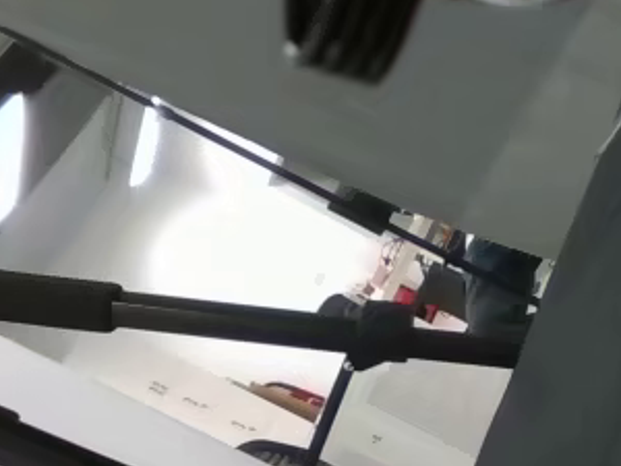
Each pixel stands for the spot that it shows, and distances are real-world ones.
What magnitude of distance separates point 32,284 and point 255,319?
0.441 feet

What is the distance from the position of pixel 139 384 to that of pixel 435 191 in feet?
17.53

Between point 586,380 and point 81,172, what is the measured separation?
708.6 centimetres

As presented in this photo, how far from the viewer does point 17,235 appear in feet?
23.84

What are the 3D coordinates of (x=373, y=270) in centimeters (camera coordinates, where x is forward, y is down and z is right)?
(714.3, 20.8, 35.3)

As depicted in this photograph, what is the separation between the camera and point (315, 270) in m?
7.24

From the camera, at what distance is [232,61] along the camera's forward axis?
1.91 meters

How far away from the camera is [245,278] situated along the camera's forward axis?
23.956 feet

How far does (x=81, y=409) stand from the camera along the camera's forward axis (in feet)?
8.78

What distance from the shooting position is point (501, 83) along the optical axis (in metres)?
1.71

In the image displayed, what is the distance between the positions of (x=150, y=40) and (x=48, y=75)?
573.9 cm

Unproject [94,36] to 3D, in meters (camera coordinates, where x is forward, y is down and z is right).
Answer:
(2.000, -0.294, -0.322)

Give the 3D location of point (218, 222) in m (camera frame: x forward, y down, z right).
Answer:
(7.303, -0.056, -0.518)

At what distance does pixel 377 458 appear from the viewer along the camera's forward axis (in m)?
2.94

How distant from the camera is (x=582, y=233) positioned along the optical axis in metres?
0.68

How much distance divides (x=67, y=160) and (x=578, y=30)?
6.09 metres

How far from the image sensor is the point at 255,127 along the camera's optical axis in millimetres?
2027

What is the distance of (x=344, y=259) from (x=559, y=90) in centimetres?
554.4
